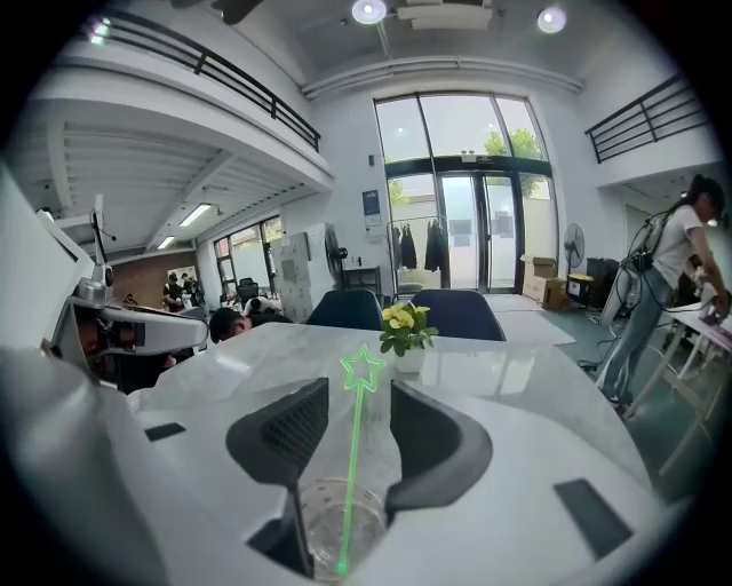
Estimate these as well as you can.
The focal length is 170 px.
**Question:** Compute the depth of point (288, 284) in camera coordinates. Use m. Digits only.
**Answer:** 3.27

**Question:** For this image, determine the depth of point (215, 199). Use m. Digits only.
**Answer:** 2.43

**Question:** Tell me how far into the scene point (247, 156) sits, measured from the camera. Use m. Digits only.
**Answer:** 1.42

